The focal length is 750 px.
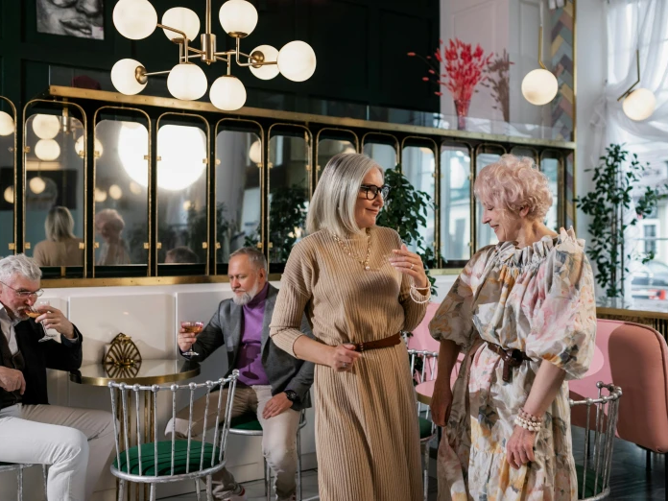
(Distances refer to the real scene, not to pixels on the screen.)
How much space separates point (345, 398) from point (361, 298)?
1.07 feet

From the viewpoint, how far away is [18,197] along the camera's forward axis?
4465 millimetres

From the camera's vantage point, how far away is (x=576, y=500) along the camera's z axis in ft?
7.13

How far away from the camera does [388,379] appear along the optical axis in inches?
96.2

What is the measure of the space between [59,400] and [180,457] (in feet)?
4.11

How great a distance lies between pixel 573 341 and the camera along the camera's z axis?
1940 millimetres

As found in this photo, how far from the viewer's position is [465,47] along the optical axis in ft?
20.7

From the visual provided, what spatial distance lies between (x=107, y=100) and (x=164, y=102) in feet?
1.19

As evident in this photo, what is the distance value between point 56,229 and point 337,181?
2659 millimetres

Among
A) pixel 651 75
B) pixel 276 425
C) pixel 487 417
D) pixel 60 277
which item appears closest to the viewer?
pixel 487 417

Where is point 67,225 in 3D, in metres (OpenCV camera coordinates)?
(-1.60, -0.15, 4.54)

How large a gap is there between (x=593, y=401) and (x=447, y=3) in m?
6.30

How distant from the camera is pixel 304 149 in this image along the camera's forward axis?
5356 millimetres

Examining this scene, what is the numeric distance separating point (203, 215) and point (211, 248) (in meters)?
0.22

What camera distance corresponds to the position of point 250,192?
5125 mm

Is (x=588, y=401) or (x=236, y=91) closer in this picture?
(x=588, y=401)

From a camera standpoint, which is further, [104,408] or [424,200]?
[424,200]

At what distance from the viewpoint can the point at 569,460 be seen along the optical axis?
214 cm

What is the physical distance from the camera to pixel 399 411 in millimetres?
2457

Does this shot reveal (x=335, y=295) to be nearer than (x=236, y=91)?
Yes

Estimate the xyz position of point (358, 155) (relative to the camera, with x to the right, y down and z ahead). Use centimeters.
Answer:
(8, -31, 248)

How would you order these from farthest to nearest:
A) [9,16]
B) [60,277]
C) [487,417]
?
[9,16], [60,277], [487,417]

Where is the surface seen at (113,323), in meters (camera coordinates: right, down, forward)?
(-1.23, 0.41, 4.22)
